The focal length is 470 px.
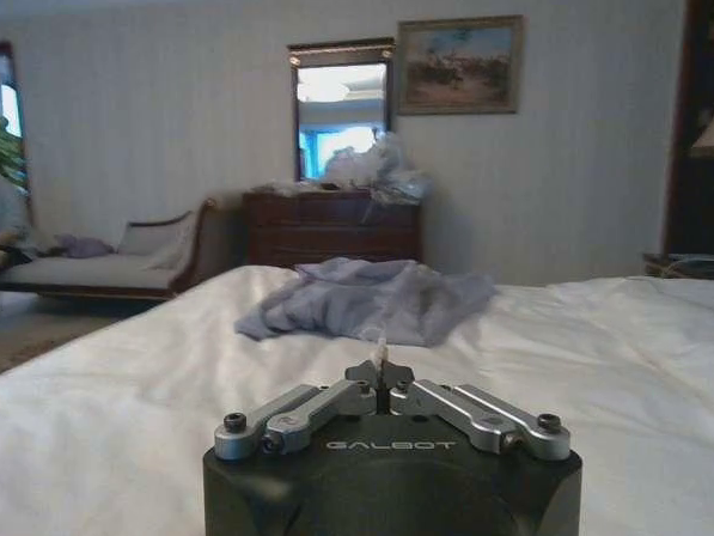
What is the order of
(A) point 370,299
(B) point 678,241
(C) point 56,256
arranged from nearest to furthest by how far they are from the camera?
1. (A) point 370,299
2. (B) point 678,241
3. (C) point 56,256

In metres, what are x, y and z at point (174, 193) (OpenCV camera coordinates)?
(-1.446, -0.592, 3.676)

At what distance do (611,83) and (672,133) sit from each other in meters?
0.495

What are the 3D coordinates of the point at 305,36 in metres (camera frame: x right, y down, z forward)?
(-0.365, -1.644, 3.298)

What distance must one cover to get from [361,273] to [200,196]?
9.505 feet

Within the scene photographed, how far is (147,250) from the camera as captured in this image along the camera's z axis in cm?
365.7

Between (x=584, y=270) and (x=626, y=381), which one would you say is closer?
(x=626, y=381)

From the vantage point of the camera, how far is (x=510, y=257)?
3.294 m

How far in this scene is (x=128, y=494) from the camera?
17.35 inches

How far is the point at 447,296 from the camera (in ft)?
3.705

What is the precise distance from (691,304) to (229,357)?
888mm

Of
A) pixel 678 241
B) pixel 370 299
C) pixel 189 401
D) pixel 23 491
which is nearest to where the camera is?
pixel 23 491

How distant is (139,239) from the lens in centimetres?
367.7

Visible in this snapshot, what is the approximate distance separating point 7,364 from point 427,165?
2.785 m

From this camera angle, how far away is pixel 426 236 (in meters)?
3.377

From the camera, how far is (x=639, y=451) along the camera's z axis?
496 millimetres

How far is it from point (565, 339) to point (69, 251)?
3.719 metres

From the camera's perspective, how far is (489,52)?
3099 mm

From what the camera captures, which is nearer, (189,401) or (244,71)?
(189,401)

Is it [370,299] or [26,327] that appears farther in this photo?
[26,327]

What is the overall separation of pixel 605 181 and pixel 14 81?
4.612m

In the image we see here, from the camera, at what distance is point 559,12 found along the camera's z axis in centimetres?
299.1

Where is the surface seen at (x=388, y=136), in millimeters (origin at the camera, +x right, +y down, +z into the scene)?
(199, -841, 3004)
